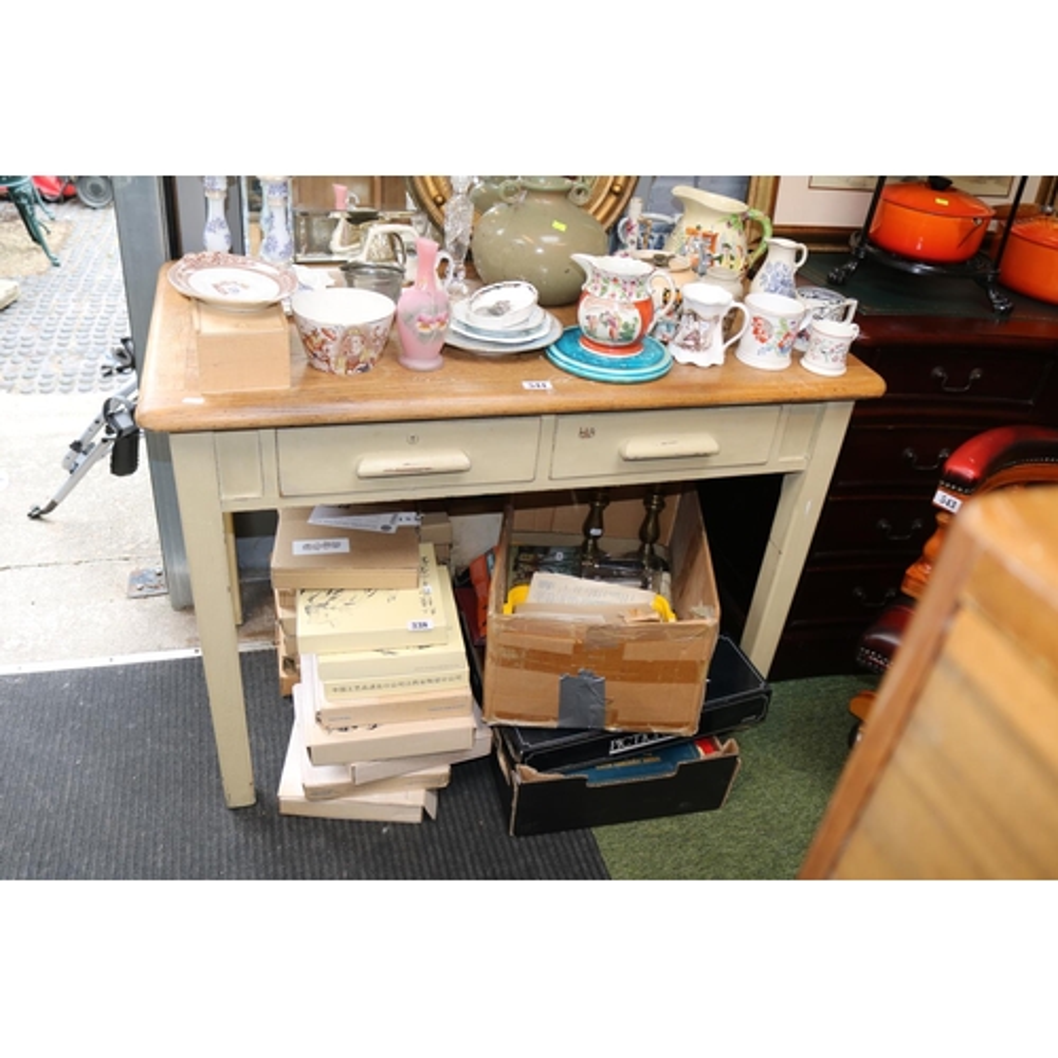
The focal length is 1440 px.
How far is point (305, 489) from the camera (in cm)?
203.7
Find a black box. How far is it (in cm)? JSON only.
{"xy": [597, 745], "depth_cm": 229.1}
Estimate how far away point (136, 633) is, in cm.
272.6
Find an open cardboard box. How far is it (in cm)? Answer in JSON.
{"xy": [604, 650], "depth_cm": 220.5}
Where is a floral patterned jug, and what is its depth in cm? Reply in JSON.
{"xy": [424, 312], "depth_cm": 203.0}
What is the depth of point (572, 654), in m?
2.206
